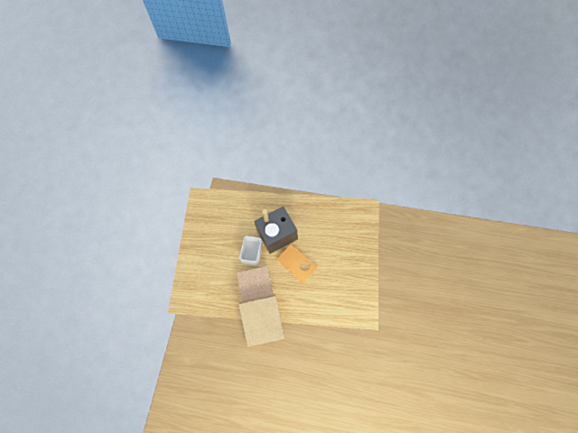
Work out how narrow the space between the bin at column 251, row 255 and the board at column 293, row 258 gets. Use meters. 0.044
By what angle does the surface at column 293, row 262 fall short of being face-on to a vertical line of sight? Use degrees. 0
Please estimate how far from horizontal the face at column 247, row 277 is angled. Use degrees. 0
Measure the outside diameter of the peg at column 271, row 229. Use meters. 0.033
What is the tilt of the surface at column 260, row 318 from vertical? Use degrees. 67
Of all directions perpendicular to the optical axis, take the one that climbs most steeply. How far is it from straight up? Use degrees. 68
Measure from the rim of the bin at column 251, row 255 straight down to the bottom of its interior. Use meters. 0.032
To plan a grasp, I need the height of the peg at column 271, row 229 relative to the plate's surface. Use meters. 0.008
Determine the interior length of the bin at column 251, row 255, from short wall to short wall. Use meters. 0.061
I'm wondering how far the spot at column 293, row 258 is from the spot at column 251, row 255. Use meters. 0.108
